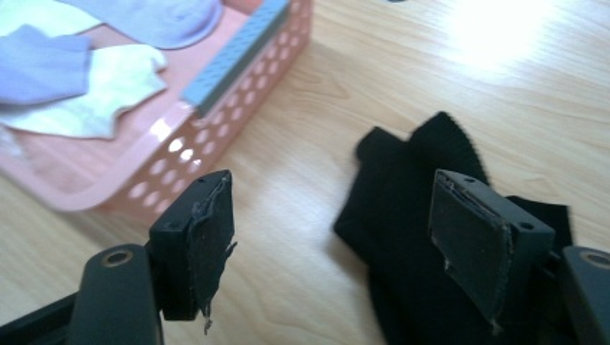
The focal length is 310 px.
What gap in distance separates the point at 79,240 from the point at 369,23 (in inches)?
10.80

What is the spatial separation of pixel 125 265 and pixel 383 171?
0.16 m

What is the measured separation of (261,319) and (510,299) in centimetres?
14.9

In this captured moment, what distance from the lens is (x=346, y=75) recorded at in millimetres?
248

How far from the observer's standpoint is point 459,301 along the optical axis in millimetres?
174

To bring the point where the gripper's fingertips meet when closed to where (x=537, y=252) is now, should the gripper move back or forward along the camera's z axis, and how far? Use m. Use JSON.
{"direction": "back", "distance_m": 0.048}

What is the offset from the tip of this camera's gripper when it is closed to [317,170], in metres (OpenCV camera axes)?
(0.000, -0.008, 0.106)

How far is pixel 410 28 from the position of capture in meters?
0.27

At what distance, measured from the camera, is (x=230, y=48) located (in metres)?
0.15

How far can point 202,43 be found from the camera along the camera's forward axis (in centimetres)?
25.9

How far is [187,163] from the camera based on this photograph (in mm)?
186

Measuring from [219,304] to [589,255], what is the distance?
0.583 ft

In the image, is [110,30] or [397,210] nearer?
[397,210]

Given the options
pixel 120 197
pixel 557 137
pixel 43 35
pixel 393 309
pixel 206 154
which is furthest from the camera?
pixel 43 35

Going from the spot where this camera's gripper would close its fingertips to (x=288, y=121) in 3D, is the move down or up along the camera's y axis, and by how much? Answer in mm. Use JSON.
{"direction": "up", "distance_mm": 44}

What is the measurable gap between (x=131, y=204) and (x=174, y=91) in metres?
0.12

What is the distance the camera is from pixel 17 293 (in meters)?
0.19

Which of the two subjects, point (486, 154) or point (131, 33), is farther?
point (131, 33)

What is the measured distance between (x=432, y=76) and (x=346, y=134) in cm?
8.7

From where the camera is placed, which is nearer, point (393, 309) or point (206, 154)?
point (393, 309)

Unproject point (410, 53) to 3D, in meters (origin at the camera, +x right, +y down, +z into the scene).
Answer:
(0.087, -0.097, 0.255)

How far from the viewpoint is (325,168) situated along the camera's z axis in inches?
8.60

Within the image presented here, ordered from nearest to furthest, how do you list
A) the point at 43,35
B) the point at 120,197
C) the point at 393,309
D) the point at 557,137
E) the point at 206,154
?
the point at 120,197
the point at 393,309
the point at 206,154
the point at 557,137
the point at 43,35

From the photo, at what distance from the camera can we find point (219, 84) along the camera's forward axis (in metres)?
0.15

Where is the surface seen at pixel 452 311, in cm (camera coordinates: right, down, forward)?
(8.2, 7.7, 17.2)

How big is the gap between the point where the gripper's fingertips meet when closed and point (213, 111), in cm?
7.8

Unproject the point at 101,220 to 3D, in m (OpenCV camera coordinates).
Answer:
(-0.136, 0.033, 0.208)
